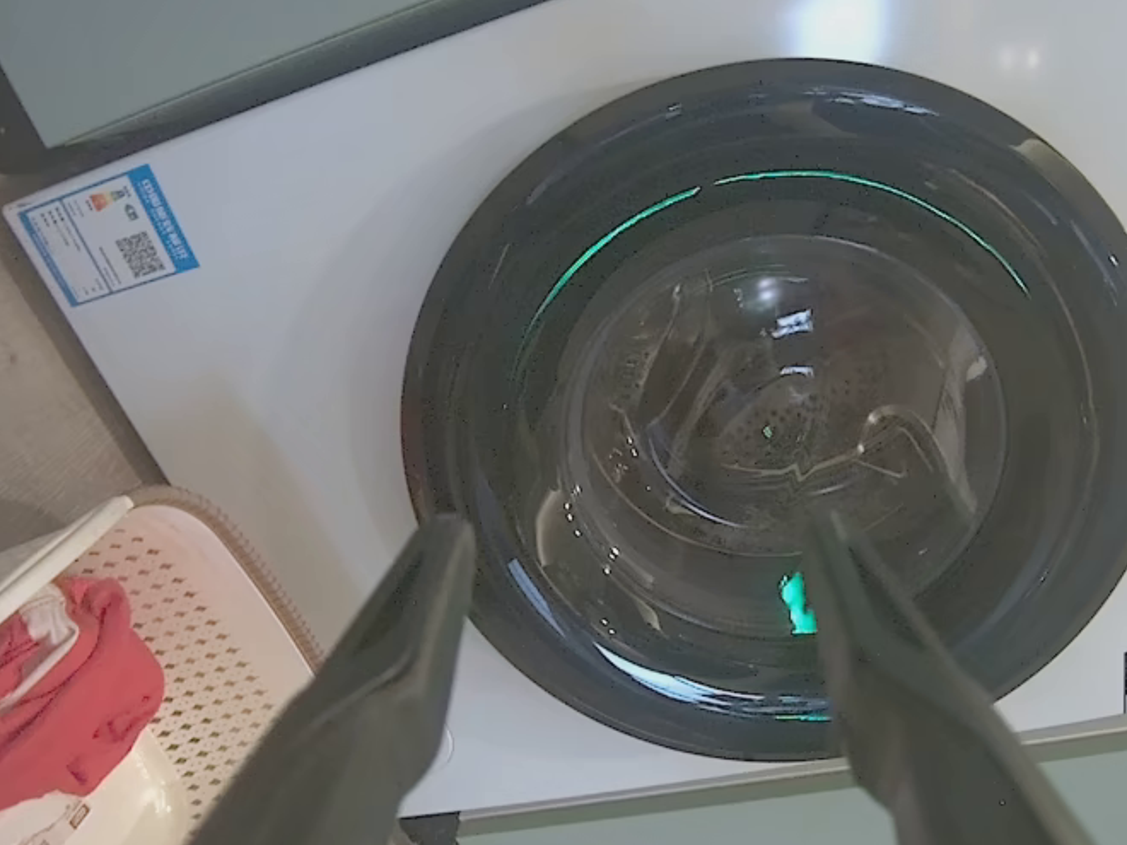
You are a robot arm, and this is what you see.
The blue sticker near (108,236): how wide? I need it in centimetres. Approximately 6.9 cm.
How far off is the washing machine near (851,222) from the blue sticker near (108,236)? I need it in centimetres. That's roughly 48.2 cm.
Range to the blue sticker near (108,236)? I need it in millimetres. Its depth is about 550 mm.
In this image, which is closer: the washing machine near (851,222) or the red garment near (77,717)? The red garment is in front.
